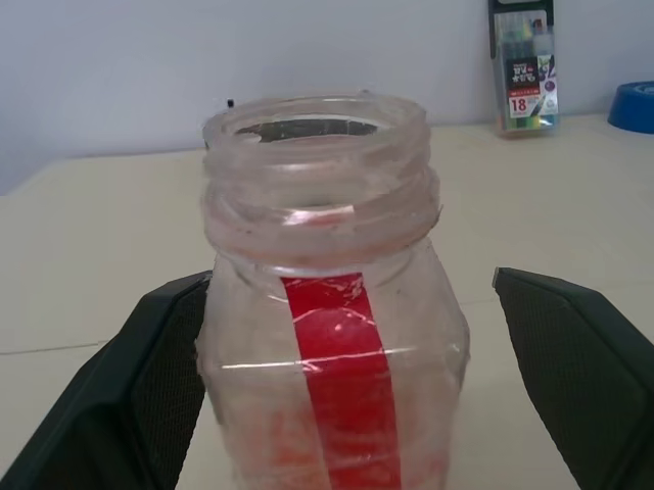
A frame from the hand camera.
1. From the camera's point of view, is the marker pack seen at (523, 67) or the point at (571, 294) farther away?
the marker pack seen at (523, 67)
2. From the camera's point of view, is the point at (530, 18) or the point at (572, 336) farther away?
the point at (530, 18)
3. From the camera's point of view, is the point at (305, 287) or the point at (493, 22) farther away?
the point at (493, 22)
4. From the camera's point of view, is the point at (627, 353) or the point at (510, 280) farther away?
the point at (510, 280)
